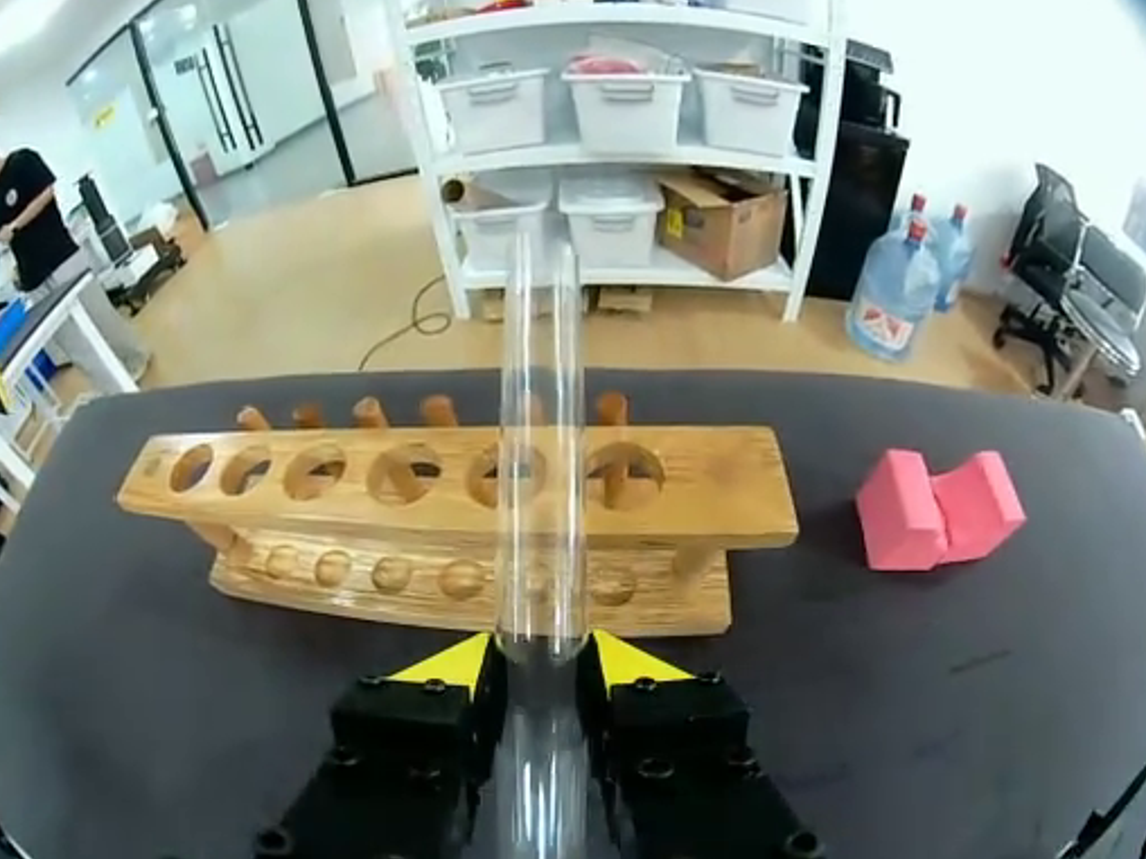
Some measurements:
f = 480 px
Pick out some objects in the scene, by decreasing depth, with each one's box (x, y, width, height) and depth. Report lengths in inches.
1. cardboard box: [478, 291, 27, 31], 61.9 in
2. cardboard box: [598, 286, 56, 27], 59.0 in
3. white plastic bin: [453, 169, 100, 102], 52.5 in
4. white plastic bin: [559, 174, 104, 94], 49.0 in
5. cardboard box: [659, 171, 128, 111], 46.2 in
6. blue water jug: [846, 221, 95, 140], 44.8 in
7. white plastic bin: [438, 68, 110, 85], 38.6 in
8. white plastic bin: [695, 68, 110, 90], 36.0 in
9. white plastic bin: [562, 70, 128, 83], 35.9 in
10. pink foam block: [855, 449, 92, 121], 6.4 in
11. wooden test tube rack: [117, 395, 679, 241], 4.7 in

